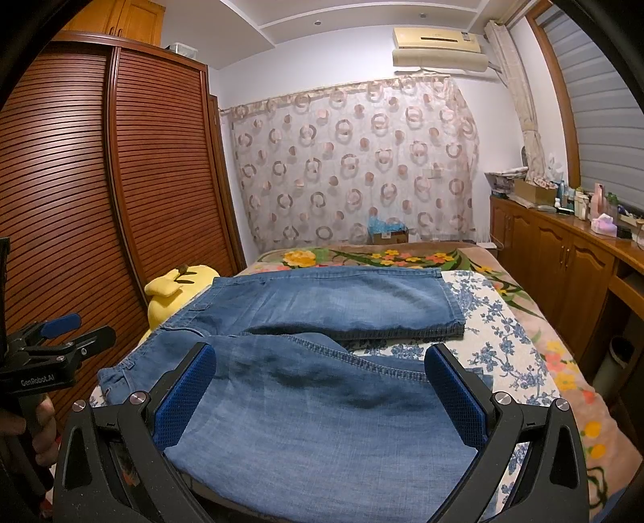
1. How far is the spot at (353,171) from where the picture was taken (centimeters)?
196.2 cm, roughly.
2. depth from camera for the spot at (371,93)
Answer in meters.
The depth is 1.660 m.
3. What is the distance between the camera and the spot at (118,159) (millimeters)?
About 698 mm from the camera.
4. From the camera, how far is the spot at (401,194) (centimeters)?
That's 192.6 cm.
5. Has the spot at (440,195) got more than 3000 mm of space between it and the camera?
no
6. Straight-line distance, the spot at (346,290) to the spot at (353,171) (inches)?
That's roughly 73.9 in.
